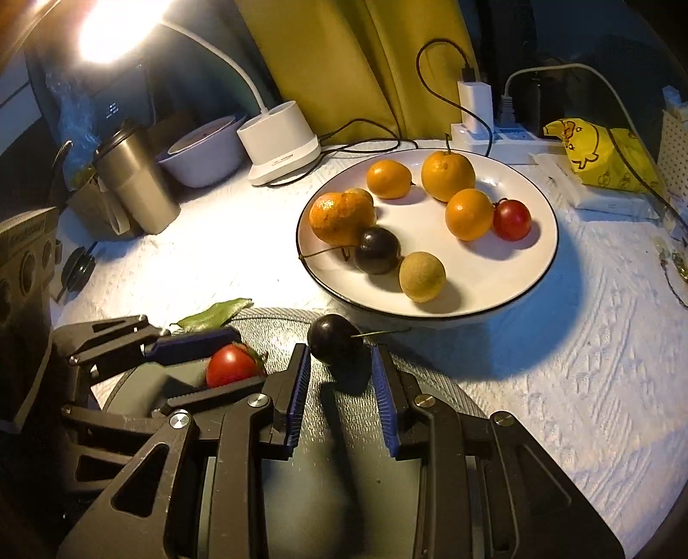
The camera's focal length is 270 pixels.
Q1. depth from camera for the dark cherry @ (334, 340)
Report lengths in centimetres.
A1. Roughly 11.7 centimetres.

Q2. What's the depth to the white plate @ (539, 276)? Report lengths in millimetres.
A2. Roughly 104 millimetres.

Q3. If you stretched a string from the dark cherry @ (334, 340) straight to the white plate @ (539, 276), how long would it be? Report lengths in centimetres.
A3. Roughly 10.5 centimetres.

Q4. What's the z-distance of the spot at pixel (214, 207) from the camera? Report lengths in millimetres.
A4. Roughly 310 millimetres.

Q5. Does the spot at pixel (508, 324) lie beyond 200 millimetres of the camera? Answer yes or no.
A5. No.

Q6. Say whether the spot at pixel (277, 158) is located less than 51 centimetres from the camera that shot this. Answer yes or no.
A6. Yes.

